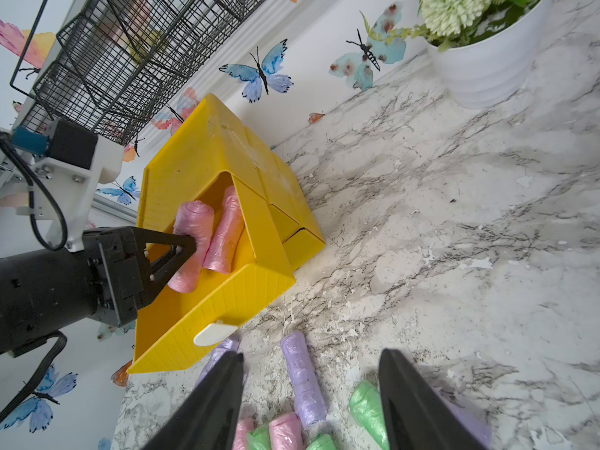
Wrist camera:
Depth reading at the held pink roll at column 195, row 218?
Roughly 26.7 centimeters.
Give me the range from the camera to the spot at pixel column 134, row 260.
Roughly 19.7 centimeters.
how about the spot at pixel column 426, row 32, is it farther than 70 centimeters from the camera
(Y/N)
N.
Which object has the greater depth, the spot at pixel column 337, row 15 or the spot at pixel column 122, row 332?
The spot at pixel column 122, row 332.
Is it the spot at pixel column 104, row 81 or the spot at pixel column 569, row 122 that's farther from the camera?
The spot at pixel column 104, row 81.
